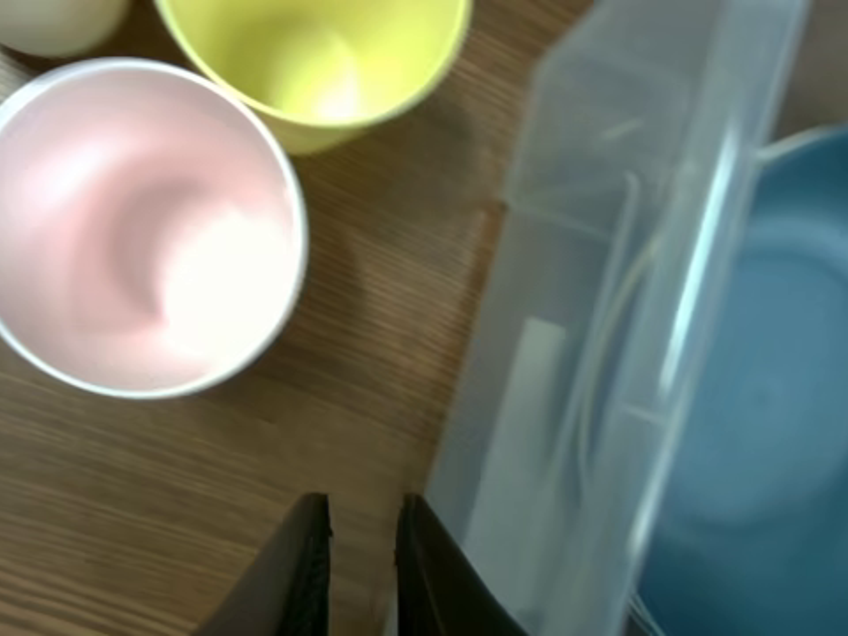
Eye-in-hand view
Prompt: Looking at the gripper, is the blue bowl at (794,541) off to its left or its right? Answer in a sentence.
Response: To grasp the blue bowl at (794,541), the jaws have to slide right.

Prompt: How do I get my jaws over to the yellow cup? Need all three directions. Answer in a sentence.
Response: Getting the fingertips onto the yellow cup requires moving 1.5 cm to the left, 6.4 cm up and 16.9 cm forward.

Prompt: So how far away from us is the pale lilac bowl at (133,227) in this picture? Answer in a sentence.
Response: The z-distance from the camera to the pale lilac bowl at (133,227) is 20.4 cm.

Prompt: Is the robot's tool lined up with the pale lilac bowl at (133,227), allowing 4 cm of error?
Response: no

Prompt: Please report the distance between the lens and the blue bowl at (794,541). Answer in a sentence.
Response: The depth of the blue bowl at (794,541) is 23.2 cm.

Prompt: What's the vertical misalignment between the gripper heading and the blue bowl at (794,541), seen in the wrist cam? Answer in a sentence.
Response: In the gripper's own frame, the blue bowl at (794,541)'s up/down displacement from the approach line is 11.2 cm down.

